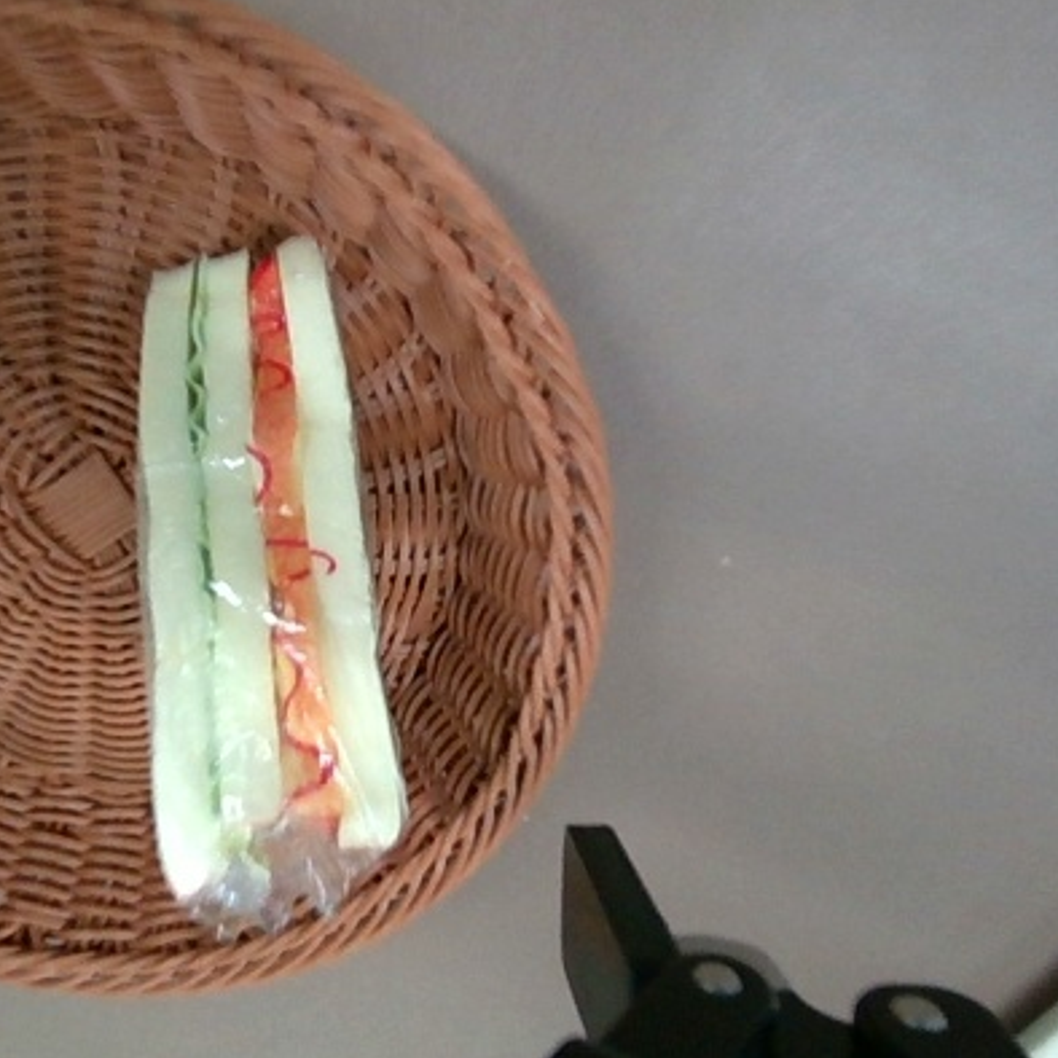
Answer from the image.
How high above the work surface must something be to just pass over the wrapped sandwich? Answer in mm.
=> 133 millimetres
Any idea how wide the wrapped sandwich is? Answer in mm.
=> 49 millimetres
